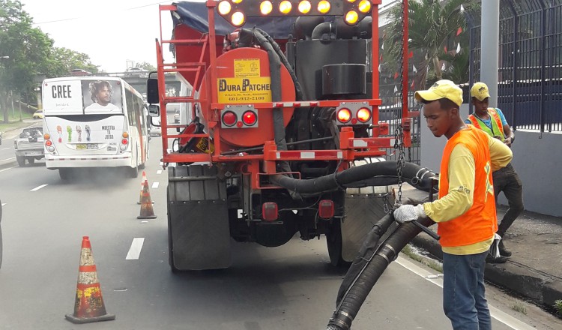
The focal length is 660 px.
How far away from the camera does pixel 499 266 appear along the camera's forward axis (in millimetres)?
7270

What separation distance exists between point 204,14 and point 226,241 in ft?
8.96

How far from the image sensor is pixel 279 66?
637 centimetres

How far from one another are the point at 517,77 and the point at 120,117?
12036 mm

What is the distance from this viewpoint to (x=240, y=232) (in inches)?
293

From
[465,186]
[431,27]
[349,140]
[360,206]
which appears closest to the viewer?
[465,186]

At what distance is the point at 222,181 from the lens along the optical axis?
6871 mm

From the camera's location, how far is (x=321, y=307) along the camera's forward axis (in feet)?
20.9

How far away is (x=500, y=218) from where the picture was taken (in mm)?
10164

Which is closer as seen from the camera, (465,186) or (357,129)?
(465,186)

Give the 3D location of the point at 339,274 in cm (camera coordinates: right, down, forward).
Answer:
(68, 128, 769)

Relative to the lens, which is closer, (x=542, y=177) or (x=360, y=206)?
(x=360, y=206)

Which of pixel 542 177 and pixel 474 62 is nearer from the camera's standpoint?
pixel 542 177

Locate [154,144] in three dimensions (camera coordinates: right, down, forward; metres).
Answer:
(-9.77, -1.59, 50.88)

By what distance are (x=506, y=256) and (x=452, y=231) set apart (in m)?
3.82

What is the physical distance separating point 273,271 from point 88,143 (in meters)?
12.7

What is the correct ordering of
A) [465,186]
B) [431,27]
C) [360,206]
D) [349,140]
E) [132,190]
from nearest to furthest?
[465,186] < [349,140] < [360,206] < [132,190] < [431,27]

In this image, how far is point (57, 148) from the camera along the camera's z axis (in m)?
19.1

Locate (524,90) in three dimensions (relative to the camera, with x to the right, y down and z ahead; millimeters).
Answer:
(4121, -1264, 11141)

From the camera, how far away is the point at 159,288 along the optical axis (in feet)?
23.6

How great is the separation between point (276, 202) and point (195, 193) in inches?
35.3

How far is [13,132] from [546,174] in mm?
62465

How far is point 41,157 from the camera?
27.7 m
